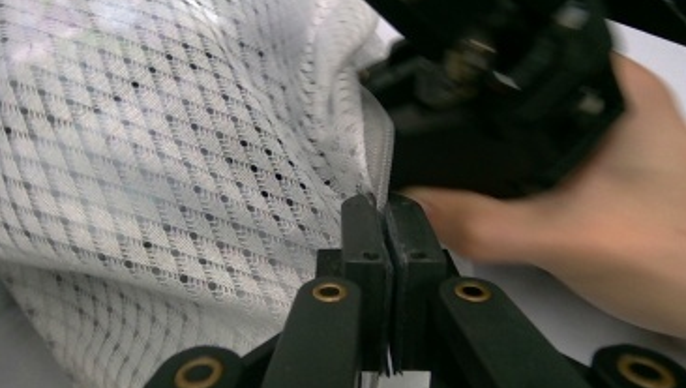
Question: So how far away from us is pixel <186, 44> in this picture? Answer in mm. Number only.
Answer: 111

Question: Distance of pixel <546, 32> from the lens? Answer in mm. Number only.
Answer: 106

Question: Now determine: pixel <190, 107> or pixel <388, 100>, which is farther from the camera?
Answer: pixel <388, 100>

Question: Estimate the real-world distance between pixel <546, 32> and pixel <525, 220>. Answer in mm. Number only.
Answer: 57

